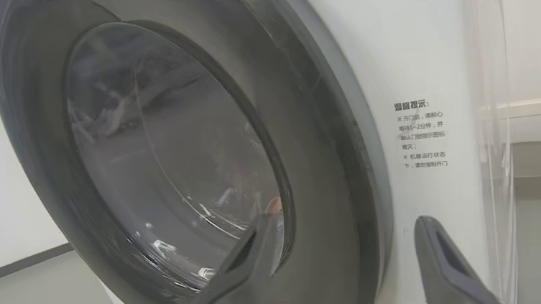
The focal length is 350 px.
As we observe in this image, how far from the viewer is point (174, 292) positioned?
461 mm

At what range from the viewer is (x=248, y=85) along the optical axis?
0.836ft

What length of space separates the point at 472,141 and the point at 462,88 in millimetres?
34

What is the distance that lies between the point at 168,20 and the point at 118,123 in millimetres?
221

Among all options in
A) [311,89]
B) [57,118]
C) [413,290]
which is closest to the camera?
[311,89]

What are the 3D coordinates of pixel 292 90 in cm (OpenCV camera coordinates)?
(1.4, -3.8, 23.0)

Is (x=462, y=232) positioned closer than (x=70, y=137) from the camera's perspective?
Yes

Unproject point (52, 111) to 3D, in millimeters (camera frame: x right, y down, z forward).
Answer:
(-242, -43, 448)

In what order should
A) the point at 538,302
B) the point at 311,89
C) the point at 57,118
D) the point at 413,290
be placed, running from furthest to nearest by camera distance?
1. the point at 538,302
2. the point at 57,118
3. the point at 413,290
4. the point at 311,89

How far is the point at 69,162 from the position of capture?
485 millimetres

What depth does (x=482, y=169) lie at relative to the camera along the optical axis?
0.698 ft

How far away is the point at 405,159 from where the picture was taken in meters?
0.235

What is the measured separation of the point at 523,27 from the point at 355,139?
1.001m

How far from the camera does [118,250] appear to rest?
492mm

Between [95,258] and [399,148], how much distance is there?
0.443m

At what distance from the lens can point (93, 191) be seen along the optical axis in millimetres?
498

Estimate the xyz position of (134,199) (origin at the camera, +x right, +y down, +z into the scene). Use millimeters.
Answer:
(-179, 65, 504)

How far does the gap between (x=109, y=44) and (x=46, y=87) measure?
10.1cm

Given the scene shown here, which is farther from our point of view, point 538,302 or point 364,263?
point 538,302

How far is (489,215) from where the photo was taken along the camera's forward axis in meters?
0.226

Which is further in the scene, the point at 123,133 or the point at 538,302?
the point at 538,302

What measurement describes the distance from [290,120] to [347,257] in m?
0.110

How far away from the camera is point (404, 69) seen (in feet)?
0.707
